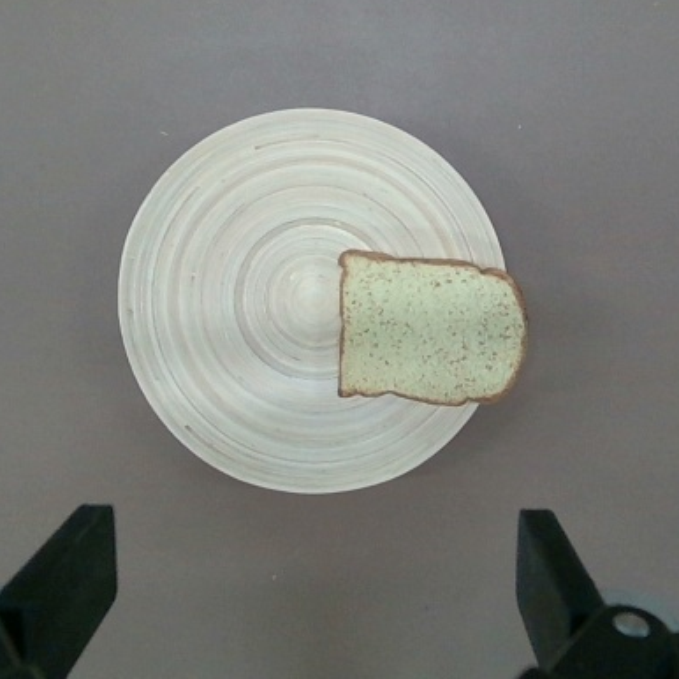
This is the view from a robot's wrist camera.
Prompt: Quick one: fingertip distance to the plate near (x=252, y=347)?
Options: 0.859 metres | 0.395 metres | 1.867 metres | 4.056 metres
Response: 0.395 metres

Prompt: How far do the arm's fingertips sit from the bread?
Options: 1.328 metres | 0.354 metres | 0.686 metres | 2.569 metres
Response: 0.354 metres

